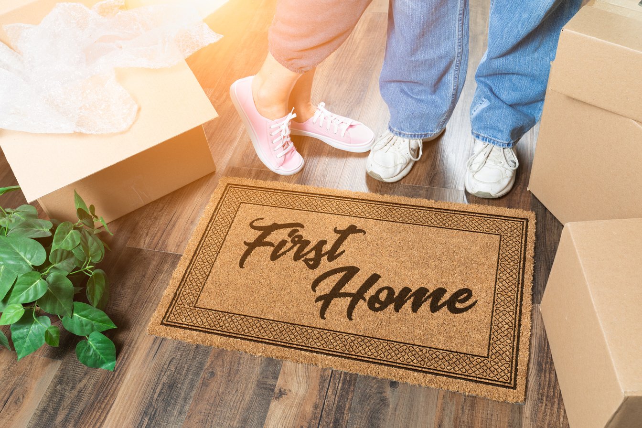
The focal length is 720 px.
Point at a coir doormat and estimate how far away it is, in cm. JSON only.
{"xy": [361, 283], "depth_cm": 144.0}
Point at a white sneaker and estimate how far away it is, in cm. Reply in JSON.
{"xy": [394, 156], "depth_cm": 159.1}
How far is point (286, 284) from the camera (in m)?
1.46
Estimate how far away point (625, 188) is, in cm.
129.2
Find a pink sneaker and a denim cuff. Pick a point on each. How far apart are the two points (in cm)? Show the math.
Pink sneaker: pixel (267, 132), depth ≈ 163.4 cm
Denim cuff: pixel (411, 134), depth ≈ 159.0 cm
Offset across the image ≈ 32.5 cm
Depth offset = 163.4 - 159.0 = 4.4 cm
Distance = √(offset across the image² + depth offset²) = √(32.5² + 4.4²) = 32.8 cm
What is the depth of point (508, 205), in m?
1.54
